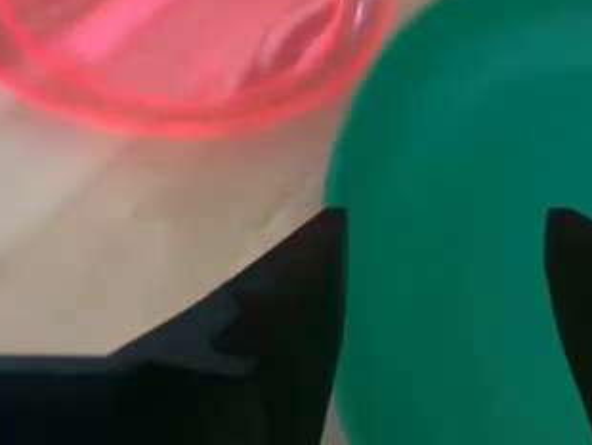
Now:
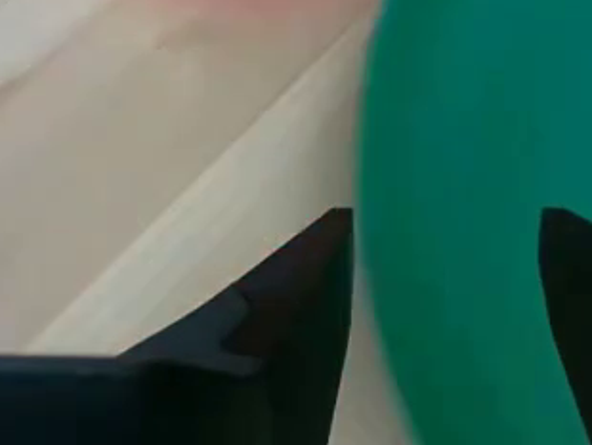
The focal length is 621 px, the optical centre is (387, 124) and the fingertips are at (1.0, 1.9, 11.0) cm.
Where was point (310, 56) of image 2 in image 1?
[265, 215]
